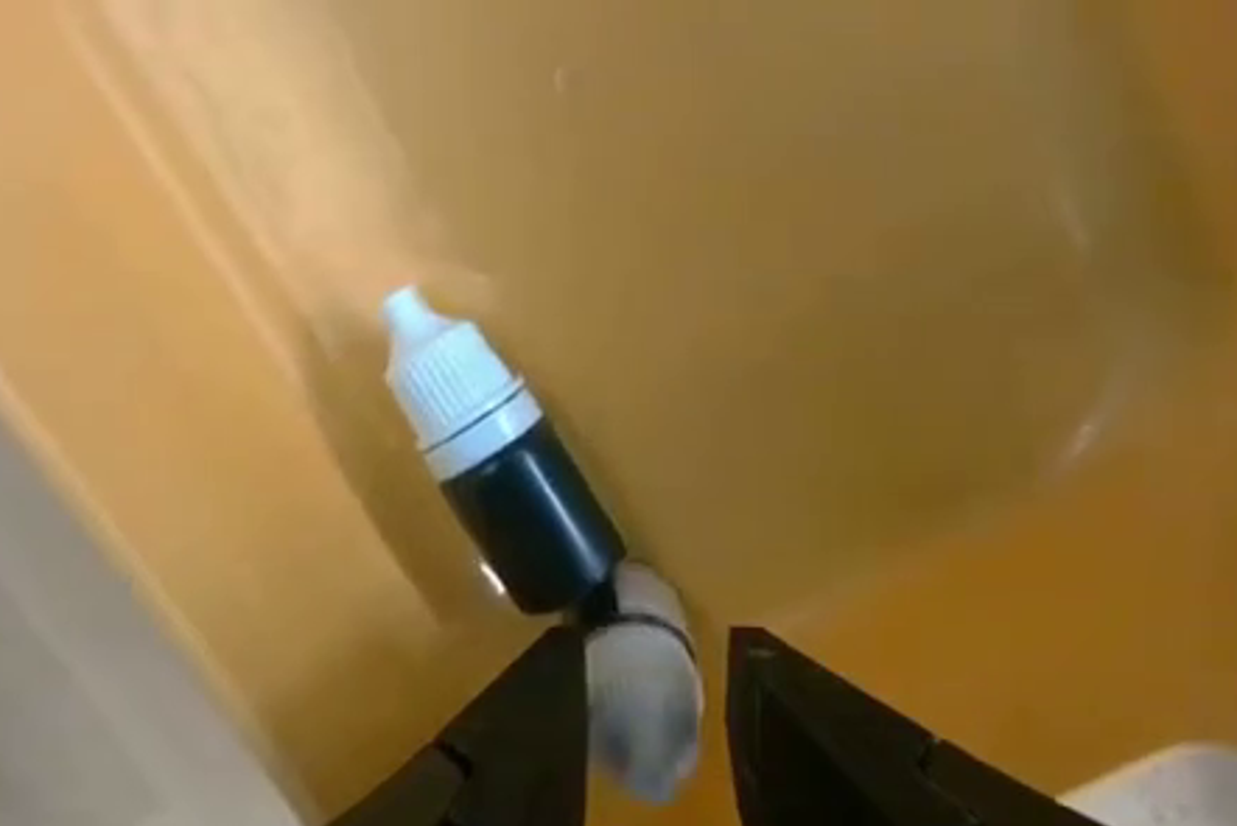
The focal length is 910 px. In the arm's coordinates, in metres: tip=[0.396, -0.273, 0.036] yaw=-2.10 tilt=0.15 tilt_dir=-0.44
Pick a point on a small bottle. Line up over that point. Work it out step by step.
Small bottle: at (496, 480)
Going straight down, the gripper lands at: (657, 631)
Error right in the image ≈ -0.021 m
Error up in the image ≈ 0.019 m
Image right, in the arm's axes = (cos(yaw), sin(yaw)) = (cos(-2.10), sin(-2.10)) = (-0.505, -0.863)
Image up, in the arm's axes = (-sin(yaw), cos(yaw)) = (0.863, -0.505)
Move = error right · image right + error up · image up = -0.021 · (-0.505, -0.863) + 0.019 · (0.863, -0.505) = (0.027, 0.009) m
New position = tip + move = (0.396, -0.273) + (0.027, 0.009) = (0.423, -0.264) m
Length of the move = √(0.027² + 0.009²) = 0.028 m
Already lined up (within 0.02 m)? 0.028 ≥ 0.02, so no
